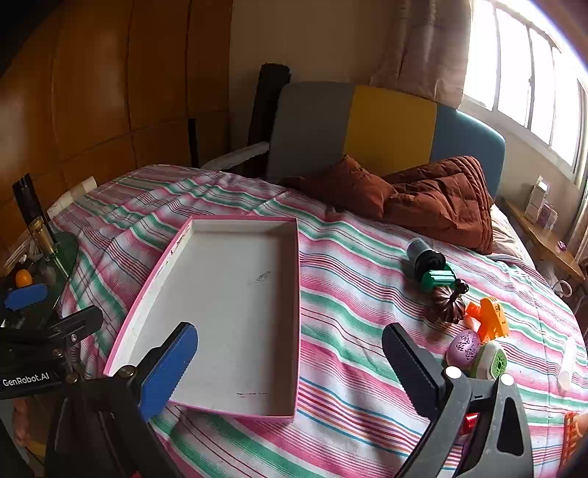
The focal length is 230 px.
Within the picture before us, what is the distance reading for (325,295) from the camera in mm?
276

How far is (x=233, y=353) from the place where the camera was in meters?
0.21

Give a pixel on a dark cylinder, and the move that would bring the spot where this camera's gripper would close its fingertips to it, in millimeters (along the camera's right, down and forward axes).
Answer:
[423, 256], offset (209, -37, 180)

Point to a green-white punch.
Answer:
(491,362)

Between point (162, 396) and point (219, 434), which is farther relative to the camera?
point (219, 434)

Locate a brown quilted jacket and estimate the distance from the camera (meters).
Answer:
[434,199], 0.409 meters

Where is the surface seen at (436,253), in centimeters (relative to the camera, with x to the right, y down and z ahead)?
(23.2, -0.4, 30.1)

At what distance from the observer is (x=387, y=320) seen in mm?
256

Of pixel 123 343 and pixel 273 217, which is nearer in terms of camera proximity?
pixel 123 343

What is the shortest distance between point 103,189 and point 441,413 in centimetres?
97.5

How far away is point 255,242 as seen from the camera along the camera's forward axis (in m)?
0.36

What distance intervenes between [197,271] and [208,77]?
136.2 centimetres

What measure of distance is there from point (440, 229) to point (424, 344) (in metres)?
0.28

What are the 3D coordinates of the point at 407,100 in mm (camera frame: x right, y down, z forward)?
(505, -664, 696)

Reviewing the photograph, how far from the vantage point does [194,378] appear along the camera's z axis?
0.19 meters

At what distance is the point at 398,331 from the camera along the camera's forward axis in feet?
0.30

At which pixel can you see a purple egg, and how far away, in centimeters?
[464,348], 19.8 centimeters

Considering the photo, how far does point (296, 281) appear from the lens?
0.26 m

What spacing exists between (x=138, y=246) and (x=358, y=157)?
0.89 meters

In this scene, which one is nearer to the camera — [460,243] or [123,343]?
[123,343]

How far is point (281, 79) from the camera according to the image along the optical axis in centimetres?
96.0
